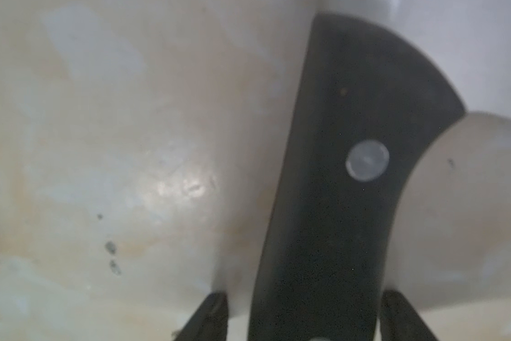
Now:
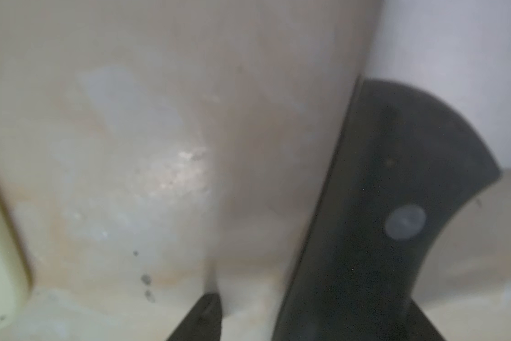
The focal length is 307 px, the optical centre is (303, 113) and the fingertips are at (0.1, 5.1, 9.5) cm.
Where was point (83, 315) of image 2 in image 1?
[45, 288]
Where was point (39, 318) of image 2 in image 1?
out of view
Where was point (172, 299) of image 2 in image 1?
[139, 271]
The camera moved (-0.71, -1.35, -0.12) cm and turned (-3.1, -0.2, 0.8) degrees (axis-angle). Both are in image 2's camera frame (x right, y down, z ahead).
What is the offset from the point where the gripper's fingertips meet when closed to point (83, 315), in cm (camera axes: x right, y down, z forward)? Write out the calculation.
Match in image 1: (45, 288)
Lens distortion: small
With the camera's turn undone = (45, 288) rotated by (3.1, 0.2, -0.8) degrees = (56, 270)
Parallax in y = 270 - 315 = -45 px
Pixels from centre = 270 - 113 = 157 px
Depth = (focal length × move down - pixels from centre × move ahead) / parallax = (307 × (-1.35) - 157 × (-0.12)) / (-45) = (-414.45 - (-18.84)) / (-45) = -395.61 / (-45) = 8.8 cm
Right of the camera ≈ -6.3 cm
Down from the camera ≈ 5.4 cm
From the fingertips = (right, down, depth) - fingertips = (-6.3, 5.4, 8.8) - (0.1, 5.1, 9.5) = (-6.4, 0.3, -0.7) cm
Is that point where the fingertips would close? no
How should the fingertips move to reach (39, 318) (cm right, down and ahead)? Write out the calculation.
Match in image 1: out of view, so can't triangulate
Depth ≈ 9.4 cm
Right of the camera ≈ -8.1 cm
Down from the camera ≈ 5.9 cm
From the fingertips = (right, down, depth) - fingertips = (-8.1, 5.9, 9.4) - (0.1, 5.1, 9.5) = (-8.2, 0.8, -0.1) cm
Is that point where the fingertips would close? no
